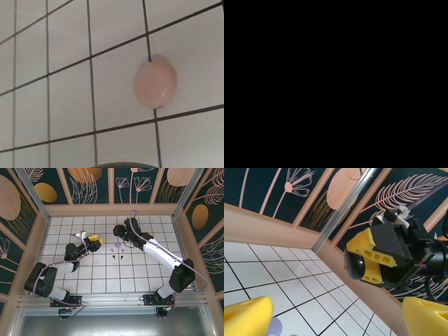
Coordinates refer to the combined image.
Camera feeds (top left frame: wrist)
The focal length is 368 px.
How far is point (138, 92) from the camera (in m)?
0.398
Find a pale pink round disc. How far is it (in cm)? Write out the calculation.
Position in the image: (154, 84)
Edge pixels: (134, 82), (177, 82)
Apparent size = 177 - 134 = 43 px
Actual size ~ 4.8 cm
Distance = focal length * actual size / apparent size = 368 * 4.8 / 43 = 41.1 cm
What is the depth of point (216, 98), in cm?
34.8
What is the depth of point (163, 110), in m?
0.391
